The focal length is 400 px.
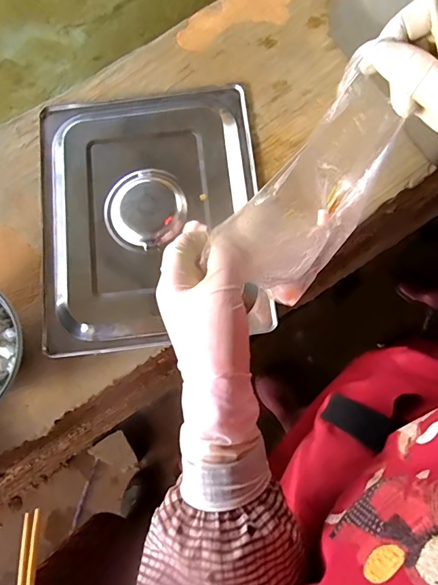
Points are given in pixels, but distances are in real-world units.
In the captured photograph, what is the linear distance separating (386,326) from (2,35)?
1567 millimetres

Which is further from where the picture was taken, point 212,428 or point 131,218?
point 131,218

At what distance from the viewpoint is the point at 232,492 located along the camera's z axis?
258mm

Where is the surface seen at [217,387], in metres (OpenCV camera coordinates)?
(-0.001, 0.060, 0.255)

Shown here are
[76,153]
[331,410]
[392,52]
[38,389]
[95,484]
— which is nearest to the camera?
[392,52]

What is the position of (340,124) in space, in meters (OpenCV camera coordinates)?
(0.098, -0.137, 0.325)

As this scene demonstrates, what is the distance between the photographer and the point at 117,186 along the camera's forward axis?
0.487m

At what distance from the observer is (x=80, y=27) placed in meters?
1.238

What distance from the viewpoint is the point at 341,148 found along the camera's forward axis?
0.343 metres

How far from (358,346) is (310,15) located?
108.1cm

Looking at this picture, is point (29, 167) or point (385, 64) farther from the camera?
point (29, 167)

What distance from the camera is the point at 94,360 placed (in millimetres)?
453

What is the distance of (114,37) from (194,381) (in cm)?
133.2

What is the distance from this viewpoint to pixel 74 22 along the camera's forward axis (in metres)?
1.282

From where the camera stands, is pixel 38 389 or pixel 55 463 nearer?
pixel 38 389

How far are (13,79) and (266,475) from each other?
1.375 m

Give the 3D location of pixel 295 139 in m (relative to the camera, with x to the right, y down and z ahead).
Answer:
(0.097, -0.194, 0.508)

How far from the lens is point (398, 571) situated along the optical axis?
186mm

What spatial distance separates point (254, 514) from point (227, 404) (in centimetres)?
7.3

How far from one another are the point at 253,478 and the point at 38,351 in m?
0.299

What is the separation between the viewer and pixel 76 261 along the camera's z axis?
1.557 feet

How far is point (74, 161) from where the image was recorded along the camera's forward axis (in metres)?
0.495

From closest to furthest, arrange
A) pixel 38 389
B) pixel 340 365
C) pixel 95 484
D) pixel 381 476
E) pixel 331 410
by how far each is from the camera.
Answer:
1. pixel 381 476
2. pixel 331 410
3. pixel 38 389
4. pixel 95 484
5. pixel 340 365
